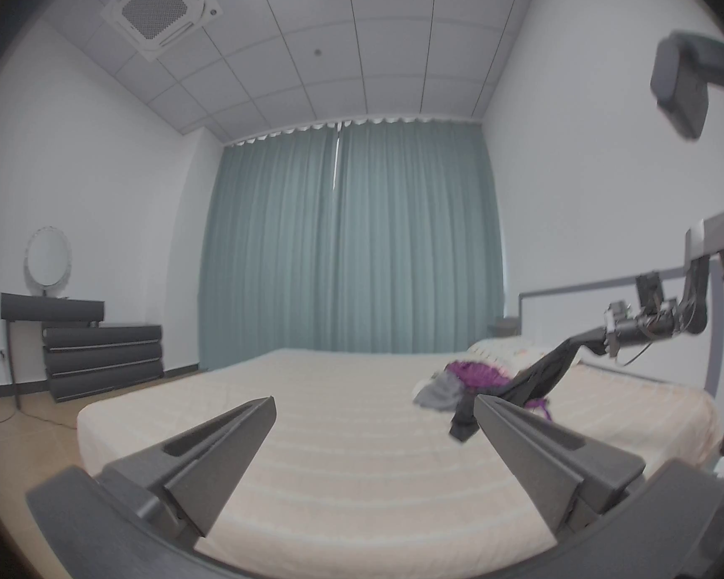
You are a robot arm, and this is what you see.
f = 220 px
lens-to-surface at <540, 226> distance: 1.24 m
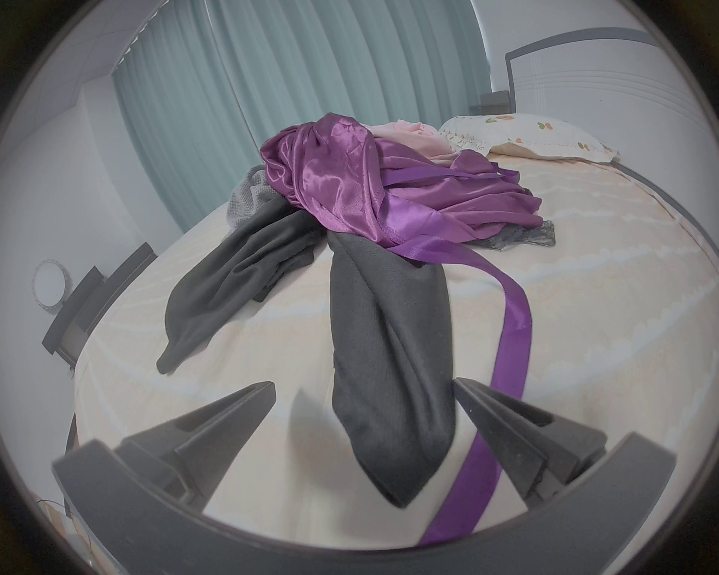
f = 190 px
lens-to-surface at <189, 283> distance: 0.16 m
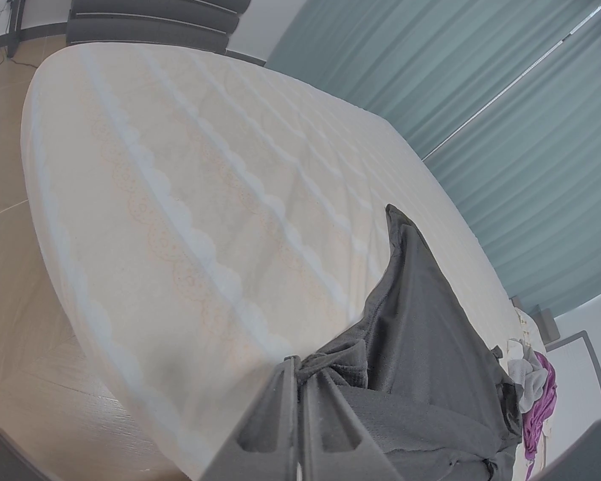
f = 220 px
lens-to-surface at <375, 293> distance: 0.21 m
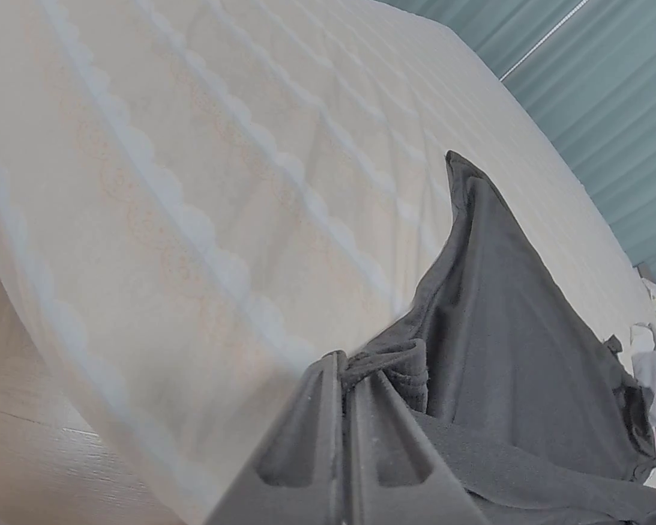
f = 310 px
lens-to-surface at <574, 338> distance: 0.33 m
